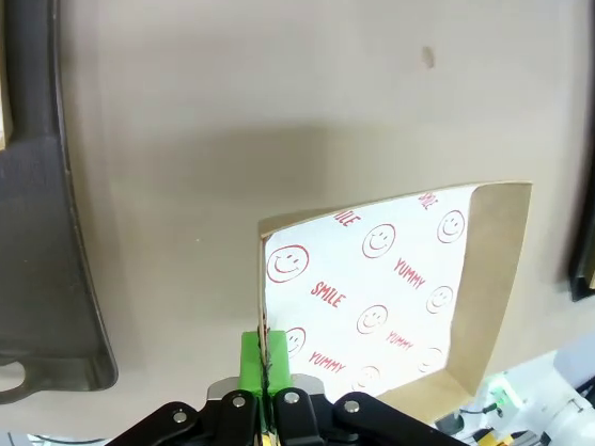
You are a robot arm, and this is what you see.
The camera's distance to the box seen at (387, 291) comes out to 179 millimeters.
In camera coordinates, the point at (241, 89) has a depth of 242 millimeters.
Relative to the camera, the point at (574, 129) sits at a depth of 319 millimeters.
